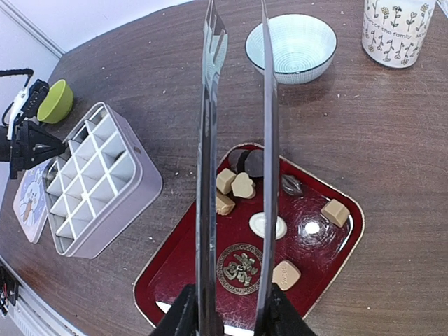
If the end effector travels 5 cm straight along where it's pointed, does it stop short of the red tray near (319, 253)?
yep
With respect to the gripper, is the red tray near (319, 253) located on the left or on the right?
right
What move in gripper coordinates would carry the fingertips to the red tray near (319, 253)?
right: 8.9 cm, then down: 7.7 cm, then forward: 9.8 cm
